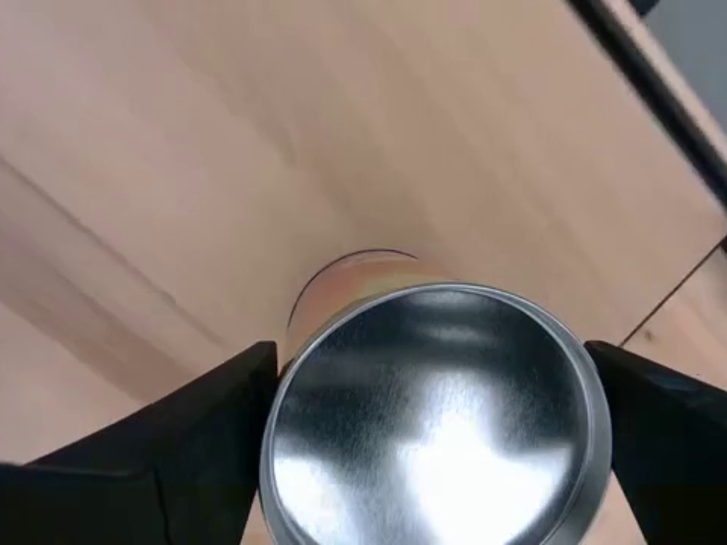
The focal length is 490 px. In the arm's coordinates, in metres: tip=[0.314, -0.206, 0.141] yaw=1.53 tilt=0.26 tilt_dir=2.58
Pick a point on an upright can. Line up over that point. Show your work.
Upright can: at (430, 417)
Going straight down, the gripper lands at: (438, 358)
Error right in the picture ~ -0.006 m
Error up in the picture ~ -0.005 m
Picture right, in the arm's axes = (cos(yaw), sin(yaw)) = (cos(1.53), sin(1.53)) = (0.041, 0.999)
Picture up, in the arm's axes = (-sin(yaw), cos(yaw)) = (-0.999, 0.041)
Move = error right * picture right + error up * picture up = -0.006 * (0.041, 0.999) + (-0.005) * (-0.999, 0.041) = (0.005, -0.006) m
Goal = tip + move = (0.314, -0.206) + (0.005, -0.006) = (0.319, -0.212) m
Distance to move = sqrt(0.005**2 + (-0.006)**2) = 0.008 m
Lined up already (within 0.02 m)? 0.008 < 0.02, so yes
